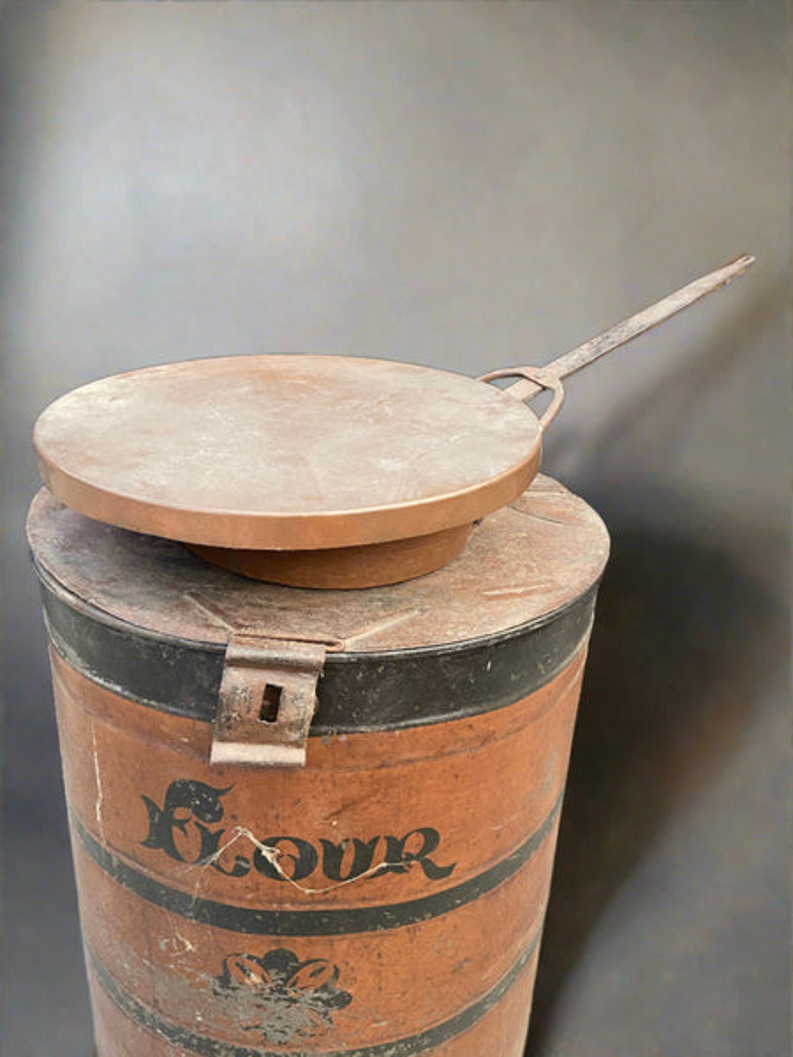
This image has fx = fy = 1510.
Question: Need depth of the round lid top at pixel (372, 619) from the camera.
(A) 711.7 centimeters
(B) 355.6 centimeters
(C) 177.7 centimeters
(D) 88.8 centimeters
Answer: (D) 88.8 centimeters

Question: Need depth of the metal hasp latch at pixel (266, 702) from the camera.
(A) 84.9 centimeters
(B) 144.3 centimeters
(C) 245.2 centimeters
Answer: (A) 84.9 centimeters

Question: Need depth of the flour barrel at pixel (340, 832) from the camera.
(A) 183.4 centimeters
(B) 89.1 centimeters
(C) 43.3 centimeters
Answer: (B) 89.1 centimeters

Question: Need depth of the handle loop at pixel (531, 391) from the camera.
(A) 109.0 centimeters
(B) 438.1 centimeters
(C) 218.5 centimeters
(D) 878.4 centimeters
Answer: (A) 109.0 centimeters

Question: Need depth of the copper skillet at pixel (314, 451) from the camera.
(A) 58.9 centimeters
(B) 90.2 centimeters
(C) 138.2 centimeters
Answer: (B) 90.2 centimeters

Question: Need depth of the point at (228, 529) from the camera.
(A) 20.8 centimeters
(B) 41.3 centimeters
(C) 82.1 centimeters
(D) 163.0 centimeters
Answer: (C) 82.1 centimeters

